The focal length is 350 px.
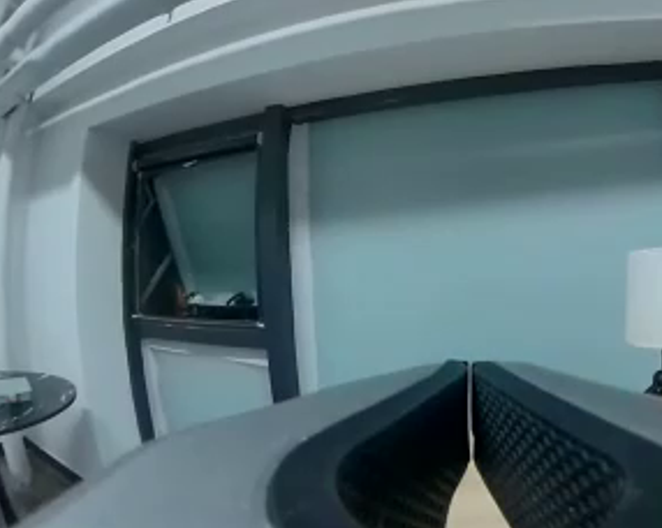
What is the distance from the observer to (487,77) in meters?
1.054

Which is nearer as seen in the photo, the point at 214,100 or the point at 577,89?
the point at 577,89

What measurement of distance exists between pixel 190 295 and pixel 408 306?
132.7 cm

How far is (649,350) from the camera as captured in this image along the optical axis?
886mm

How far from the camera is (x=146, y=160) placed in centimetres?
181.7

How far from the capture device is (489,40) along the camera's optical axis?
2.719 feet

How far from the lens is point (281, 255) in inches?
56.01

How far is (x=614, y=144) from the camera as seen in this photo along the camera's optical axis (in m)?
0.897

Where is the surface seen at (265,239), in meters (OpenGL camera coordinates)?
(-0.254, 0.090, -1.421)

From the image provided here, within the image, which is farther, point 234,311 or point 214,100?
point 234,311

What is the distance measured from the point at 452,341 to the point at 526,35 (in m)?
1.069

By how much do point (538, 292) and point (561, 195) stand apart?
36.0 cm

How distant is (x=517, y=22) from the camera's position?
0.741 m

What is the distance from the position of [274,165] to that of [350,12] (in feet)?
2.121

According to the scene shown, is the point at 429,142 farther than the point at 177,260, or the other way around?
the point at 177,260

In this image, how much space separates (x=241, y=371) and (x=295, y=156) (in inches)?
37.55

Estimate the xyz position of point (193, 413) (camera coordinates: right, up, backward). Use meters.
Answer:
(-0.706, -0.738, -1.818)

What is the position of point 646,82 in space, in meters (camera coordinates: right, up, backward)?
(1.126, 0.658, -0.808)

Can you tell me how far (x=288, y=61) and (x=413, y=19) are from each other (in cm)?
43.7

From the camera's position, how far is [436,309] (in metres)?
1.232

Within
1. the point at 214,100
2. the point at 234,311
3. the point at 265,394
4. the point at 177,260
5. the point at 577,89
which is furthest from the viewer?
the point at 177,260

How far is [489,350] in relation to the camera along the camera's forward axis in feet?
3.781

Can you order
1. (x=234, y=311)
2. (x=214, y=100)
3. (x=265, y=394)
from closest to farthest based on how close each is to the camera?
(x=214, y=100), (x=265, y=394), (x=234, y=311)
